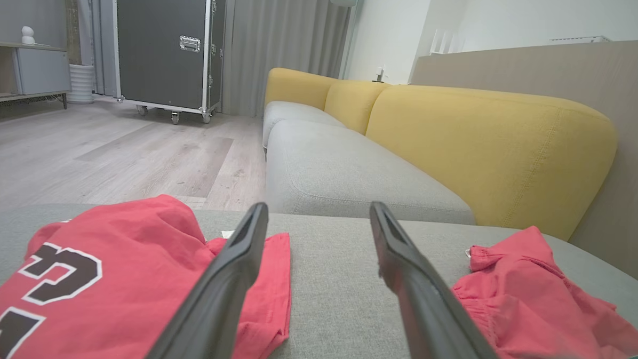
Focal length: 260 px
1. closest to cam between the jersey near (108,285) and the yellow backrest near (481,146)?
The jersey.
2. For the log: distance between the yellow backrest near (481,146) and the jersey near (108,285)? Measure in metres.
0.929 metres.
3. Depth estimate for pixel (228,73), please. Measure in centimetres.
326.4 centimetres.
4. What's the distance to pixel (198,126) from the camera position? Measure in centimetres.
245.0 centimetres.
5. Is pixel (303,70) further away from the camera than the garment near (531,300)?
Yes.
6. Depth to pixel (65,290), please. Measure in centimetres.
15.2 centimetres.
